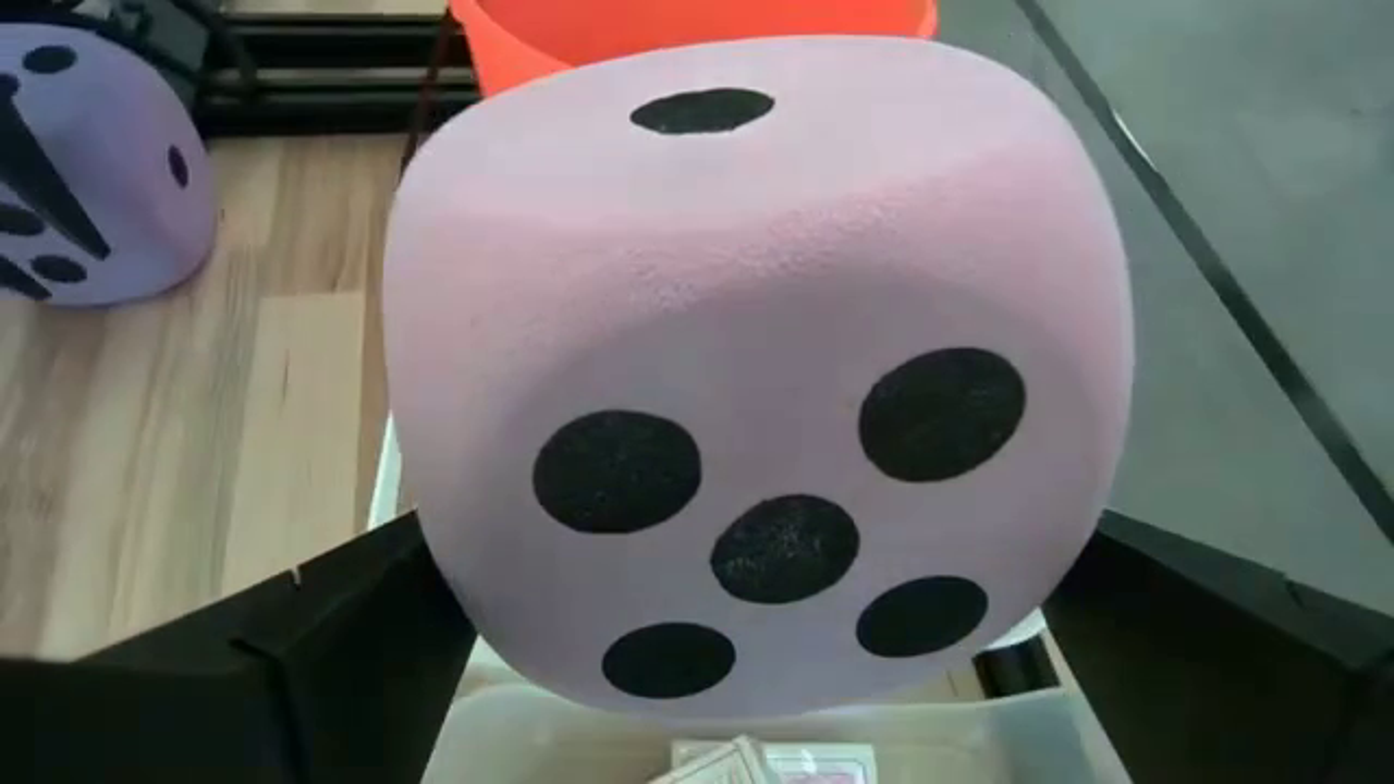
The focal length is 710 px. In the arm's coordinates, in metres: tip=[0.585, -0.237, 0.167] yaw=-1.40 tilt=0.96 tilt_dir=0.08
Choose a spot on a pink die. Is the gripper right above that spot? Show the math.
Pink die: at (756, 292)
Spot straight below the gripper: (766, 515)
Offset right in the picture ≈ -0.013 m
Offset up in the picture ≈ -0.007 m (measured parallel to the ground, though from here the point appears above the landing spot)
Picture right, in the arm's axes = (cos(yaw), sin(yaw)) = (cos(-1.40), sin(-1.40)) = (0.170, -0.985)
Picture up, in the arm's axes = (-sin(yaw), cos(yaw)) = (0.985, 0.170)
Move = offset right × picture right + offset up × picture up = -0.013 × (0.170, -0.985) + (-0.007) × (0.985, 0.170) = (-0.009, 0.012) m
Goal = tip + move = (0.585, -0.237) + (-0.009, 0.012) = (0.576, -0.225) m
Length of the move = √((-0.009)² + 0.012²) = 0.015 m
Lined up (within 0.02 m)? 0.015 < 0.02, so yes
